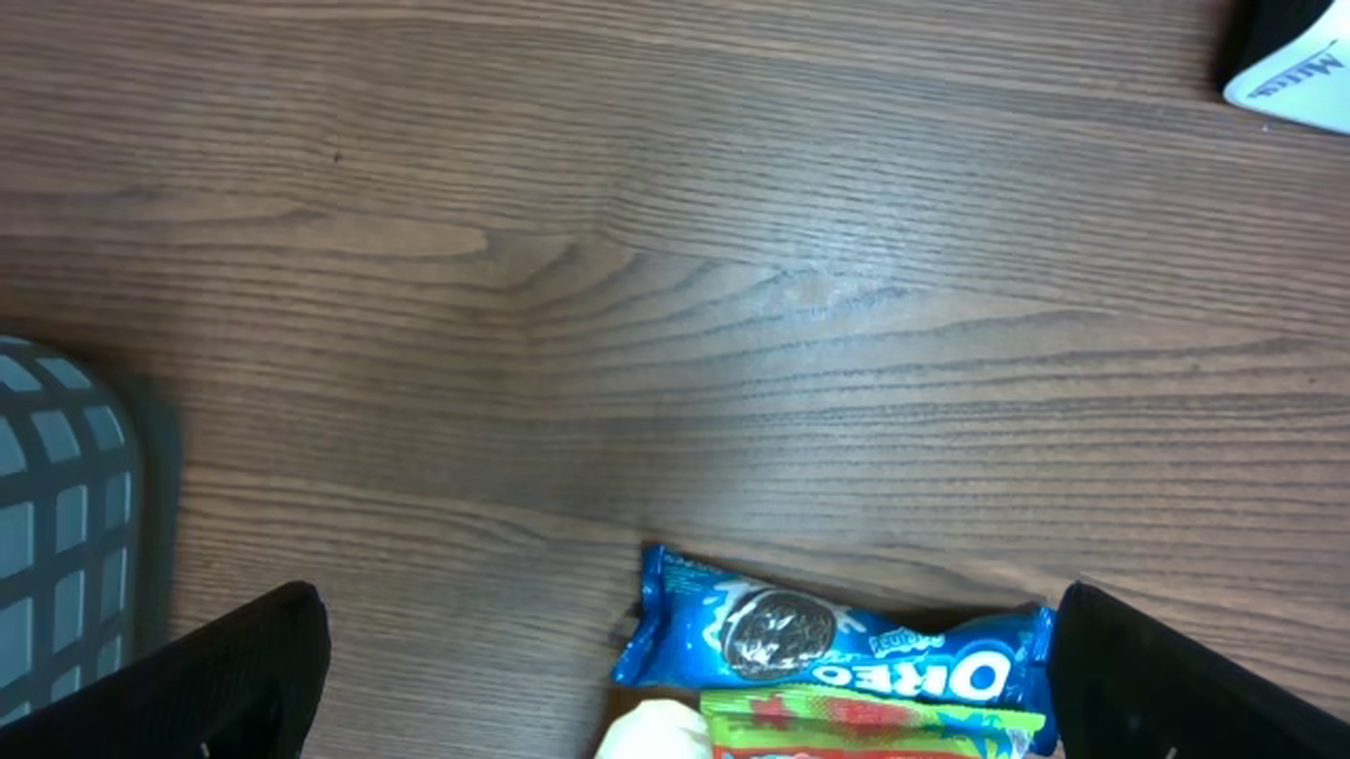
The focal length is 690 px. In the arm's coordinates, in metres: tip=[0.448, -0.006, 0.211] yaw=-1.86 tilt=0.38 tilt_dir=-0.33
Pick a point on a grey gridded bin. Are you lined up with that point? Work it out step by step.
Grey gridded bin: at (72, 485)
Where the gripper would land: (668, 420)
Gap right in the picture: about -0.206 m
Gap up in the picture: about -0.015 m
Picture right, in the arm's axes = (cos(yaw), sin(yaw)) = (cos(-1.86), sin(-1.86)) = (-0.285, -0.958)
Picture up, in the arm's axes = (-sin(yaw), cos(yaw)) = (0.958, -0.285)
Move = gap right * picture right + gap up * picture up = -0.206 * (-0.285, -0.958) + (-0.015) * (0.958, -0.285) = (0.044, 0.202) m
New position = tip + move = (0.448, -0.006) + (0.044, 0.202) = (0.492, 0.196) m
Length of the move = sqrt(0.044^2 + 0.202^2) = 0.207 m
Lined up (within 0.02 m)? 0.207 >= 0.02, so no
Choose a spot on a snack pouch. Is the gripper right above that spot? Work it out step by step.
Snack pouch: at (733, 633)
Where the gripper would land: (668, 420)
Gap right in the picture: about 0.027 m
Gap up in the picture: about -0.083 m
Picture right, in the arm's axes = (cos(yaw), sin(yaw)) = (cos(-1.86), sin(-1.86)) = (-0.285, -0.958)
Picture up, in the arm's axes = (-sin(yaw), cos(yaw)) = (0.958, -0.285)
Move = gap right * picture right + gap up * picture up = 0.027 * (-0.285, -0.958) + (-0.083) * (0.958, -0.285) = (-0.087, -0.002) m
New position = tip + move = (0.448, -0.006) + (-0.087, -0.002) = (0.361, -0.008) m
Length of the move = sqrt((-0.087)^2 + (-0.002)^2) = 0.087 m
Lined up (within 0.02 m)? 0.087 >= 0.02, so no
